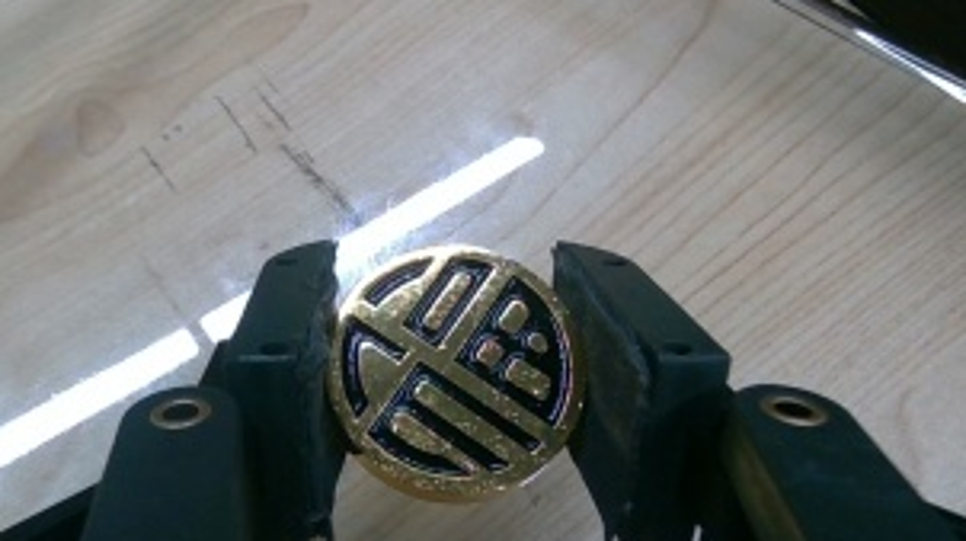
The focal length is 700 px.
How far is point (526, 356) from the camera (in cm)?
9.4
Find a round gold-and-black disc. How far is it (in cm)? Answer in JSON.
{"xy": [455, 385], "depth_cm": 9.2}
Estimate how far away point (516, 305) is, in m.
0.097
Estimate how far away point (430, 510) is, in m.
0.130
